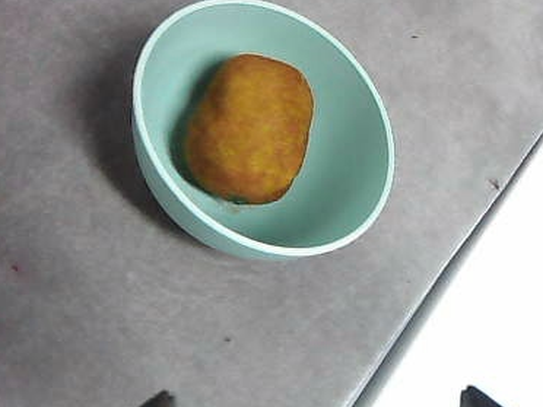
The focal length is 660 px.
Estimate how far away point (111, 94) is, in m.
0.31
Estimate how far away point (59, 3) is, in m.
0.31
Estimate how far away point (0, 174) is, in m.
0.28
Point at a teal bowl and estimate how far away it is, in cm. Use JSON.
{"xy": [353, 153], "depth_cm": 32.2}
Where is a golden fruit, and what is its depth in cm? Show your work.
Position in the image: (253, 126)
Edge pixels: (229, 199), (269, 57)
Apparent span = sqrt((269 - 229)^2 + (199 - 57)^2) = 148 px
Real span: about 6.8 cm
Distance from the camera = focal length * real span / apparent span = 660 * 6.8 / 148 = 30.3 cm
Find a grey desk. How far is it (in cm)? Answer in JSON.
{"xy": [19, 261], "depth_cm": 26.8}
